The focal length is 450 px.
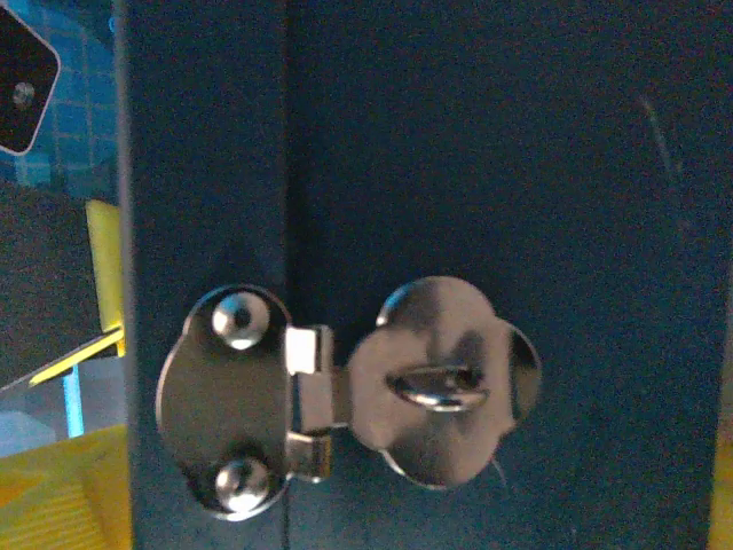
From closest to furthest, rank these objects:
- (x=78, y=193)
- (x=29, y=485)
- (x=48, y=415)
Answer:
(x=29, y=485) → (x=78, y=193) → (x=48, y=415)

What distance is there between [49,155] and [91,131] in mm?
56

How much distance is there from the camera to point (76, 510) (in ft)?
0.234

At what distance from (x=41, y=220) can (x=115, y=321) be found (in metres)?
0.032

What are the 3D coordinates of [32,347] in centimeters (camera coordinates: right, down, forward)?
(-8.5, 1.7, 11.3)

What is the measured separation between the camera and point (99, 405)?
641 millimetres

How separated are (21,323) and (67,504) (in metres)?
0.064

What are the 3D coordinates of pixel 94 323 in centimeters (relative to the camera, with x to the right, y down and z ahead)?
(-7.2, 1.2, 11.7)

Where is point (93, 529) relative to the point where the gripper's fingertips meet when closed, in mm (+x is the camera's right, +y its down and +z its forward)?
(-48, 8, -18)

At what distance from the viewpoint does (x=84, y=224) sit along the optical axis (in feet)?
0.384

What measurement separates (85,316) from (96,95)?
0.554 m

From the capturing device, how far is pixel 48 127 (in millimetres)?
533

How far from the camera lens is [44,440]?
2.030 ft

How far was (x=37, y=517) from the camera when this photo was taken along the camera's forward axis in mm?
64

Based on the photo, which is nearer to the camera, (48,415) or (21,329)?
(21,329)

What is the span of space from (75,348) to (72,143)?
0.552m

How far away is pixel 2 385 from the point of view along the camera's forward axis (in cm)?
11.0

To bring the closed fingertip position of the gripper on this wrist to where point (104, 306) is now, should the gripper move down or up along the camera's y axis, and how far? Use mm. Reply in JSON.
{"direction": "up", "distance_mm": 27}

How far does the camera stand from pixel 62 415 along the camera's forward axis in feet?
2.040

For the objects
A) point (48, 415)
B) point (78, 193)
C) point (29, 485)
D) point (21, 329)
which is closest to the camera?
point (29, 485)

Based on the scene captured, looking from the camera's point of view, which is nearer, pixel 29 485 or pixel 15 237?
pixel 29 485

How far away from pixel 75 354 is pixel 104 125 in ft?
1.808

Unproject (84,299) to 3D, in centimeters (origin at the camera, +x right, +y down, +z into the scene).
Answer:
(-7.4, 0.5, 11.6)

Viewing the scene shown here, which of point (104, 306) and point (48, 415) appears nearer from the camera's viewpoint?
point (104, 306)

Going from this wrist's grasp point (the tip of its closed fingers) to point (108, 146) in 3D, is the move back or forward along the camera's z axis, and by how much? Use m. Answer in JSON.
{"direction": "forward", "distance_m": 0.472}

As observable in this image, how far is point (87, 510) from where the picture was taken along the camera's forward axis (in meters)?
0.074

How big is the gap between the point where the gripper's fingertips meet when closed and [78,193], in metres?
0.616
